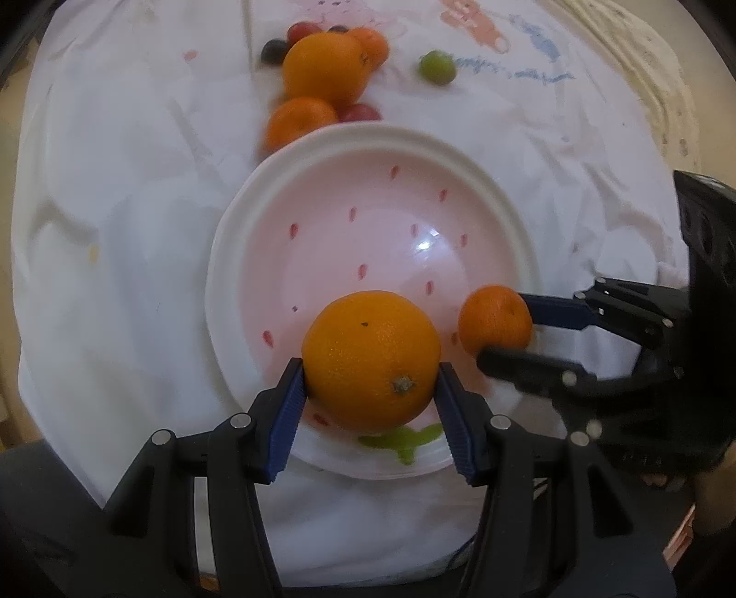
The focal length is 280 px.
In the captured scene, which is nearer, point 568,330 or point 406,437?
point 406,437

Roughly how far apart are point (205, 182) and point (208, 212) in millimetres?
19

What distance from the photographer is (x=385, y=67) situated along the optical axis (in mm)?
180

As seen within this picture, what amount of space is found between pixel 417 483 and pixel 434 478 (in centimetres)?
1.1

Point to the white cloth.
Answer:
(115, 230)

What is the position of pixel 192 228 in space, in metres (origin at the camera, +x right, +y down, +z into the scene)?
(-0.093, -0.035, 0.125)

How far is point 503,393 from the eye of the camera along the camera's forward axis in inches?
6.20

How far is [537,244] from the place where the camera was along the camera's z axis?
0.643 feet

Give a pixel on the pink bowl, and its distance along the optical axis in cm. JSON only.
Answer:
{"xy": [230, 258], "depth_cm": 12.3}

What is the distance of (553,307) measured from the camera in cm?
13.8

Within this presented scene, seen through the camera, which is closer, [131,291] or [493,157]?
[131,291]

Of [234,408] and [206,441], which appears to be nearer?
[206,441]

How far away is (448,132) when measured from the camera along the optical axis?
185 millimetres

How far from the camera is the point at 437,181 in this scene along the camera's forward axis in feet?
0.563

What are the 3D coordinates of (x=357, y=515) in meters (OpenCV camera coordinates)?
(-0.007, 0.131, 0.131)

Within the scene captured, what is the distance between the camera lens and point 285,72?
0.130 m

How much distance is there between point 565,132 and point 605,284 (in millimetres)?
221

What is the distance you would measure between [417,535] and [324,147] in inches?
9.86

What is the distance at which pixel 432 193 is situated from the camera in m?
0.175
